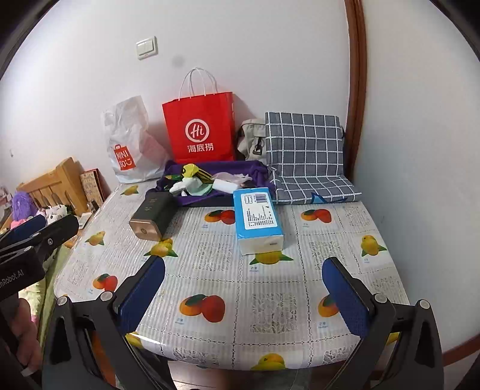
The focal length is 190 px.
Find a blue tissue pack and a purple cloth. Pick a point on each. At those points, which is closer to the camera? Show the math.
Blue tissue pack: pixel (257, 224), depth ≈ 36.6 cm
Purple cloth: pixel (255, 169), depth ≈ 57.4 cm
Comparison: 36.6 < 57.4
Closer to the camera: blue tissue pack
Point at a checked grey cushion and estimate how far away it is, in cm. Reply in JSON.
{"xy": [304, 145], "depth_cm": 55.0}
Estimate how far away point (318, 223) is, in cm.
43.1
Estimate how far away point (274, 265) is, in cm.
35.0
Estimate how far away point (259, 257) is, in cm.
36.9
